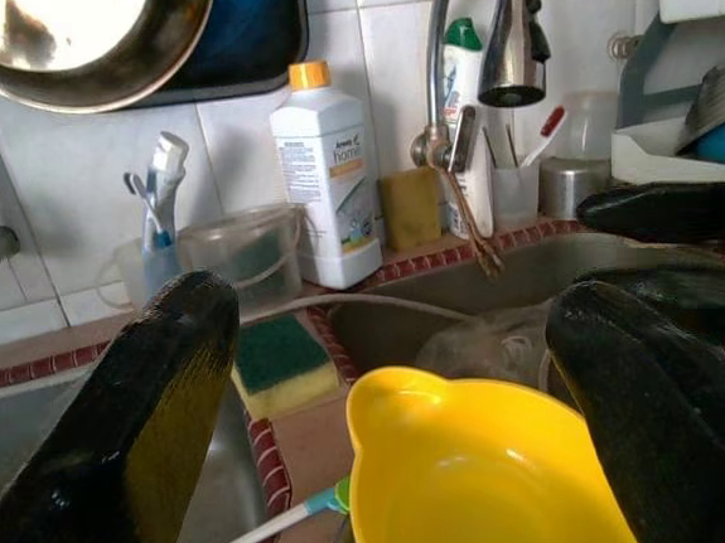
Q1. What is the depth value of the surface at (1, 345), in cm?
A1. The camera is 53.0 cm from the surface at (1, 345).

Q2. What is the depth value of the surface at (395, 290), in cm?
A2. The camera is 56.1 cm from the surface at (395, 290).

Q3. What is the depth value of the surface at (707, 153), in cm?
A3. The camera is 58.8 cm from the surface at (707, 153).

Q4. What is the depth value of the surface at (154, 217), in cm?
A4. The camera is 46.9 cm from the surface at (154, 217).

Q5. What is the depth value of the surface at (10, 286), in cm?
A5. The camera is 51.7 cm from the surface at (10, 286).

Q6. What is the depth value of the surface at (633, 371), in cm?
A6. The camera is 7.6 cm from the surface at (633, 371).

